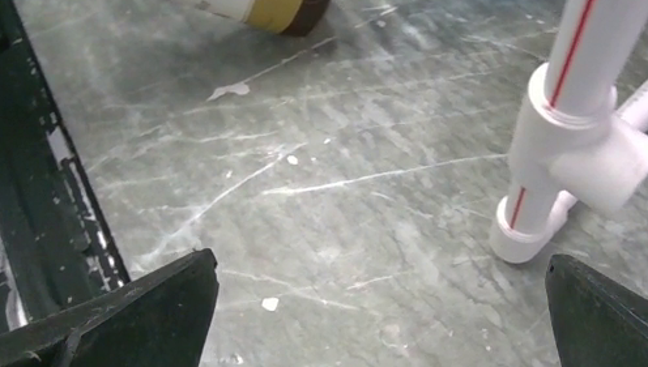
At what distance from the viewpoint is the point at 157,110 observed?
0.46m

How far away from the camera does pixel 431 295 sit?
35.7 cm

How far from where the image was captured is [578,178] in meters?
0.22

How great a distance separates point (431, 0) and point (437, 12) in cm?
1.4

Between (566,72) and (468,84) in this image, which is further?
(468,84)

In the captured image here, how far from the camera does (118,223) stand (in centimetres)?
41.6

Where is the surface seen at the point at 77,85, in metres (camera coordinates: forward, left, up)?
(0.482, 0.194, 0.078)

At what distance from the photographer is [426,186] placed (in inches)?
15.51

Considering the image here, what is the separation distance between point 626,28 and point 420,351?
23.7 cm

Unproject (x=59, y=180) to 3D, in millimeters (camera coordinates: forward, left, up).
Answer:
(440, 190, 2)

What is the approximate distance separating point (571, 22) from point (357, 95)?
272 mm

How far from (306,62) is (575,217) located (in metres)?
0.24

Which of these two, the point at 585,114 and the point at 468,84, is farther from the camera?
the point at 468,84

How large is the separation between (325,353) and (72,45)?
1.112ft

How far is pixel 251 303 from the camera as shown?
1.226ft

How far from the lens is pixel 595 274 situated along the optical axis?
11.5cm

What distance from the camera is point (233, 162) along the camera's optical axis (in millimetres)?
426

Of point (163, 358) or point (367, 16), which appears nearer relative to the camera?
point (163, 358)

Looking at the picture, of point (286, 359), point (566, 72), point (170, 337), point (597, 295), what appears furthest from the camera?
point (286, 359)

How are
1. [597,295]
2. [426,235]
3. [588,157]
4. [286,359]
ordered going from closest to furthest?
[597,295], [588,157], [286,359], [426,235]

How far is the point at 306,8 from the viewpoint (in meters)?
0.43

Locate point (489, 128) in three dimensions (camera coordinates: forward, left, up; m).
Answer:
(0.408, -0.122, 0.041)

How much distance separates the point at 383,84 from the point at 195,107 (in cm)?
14.6
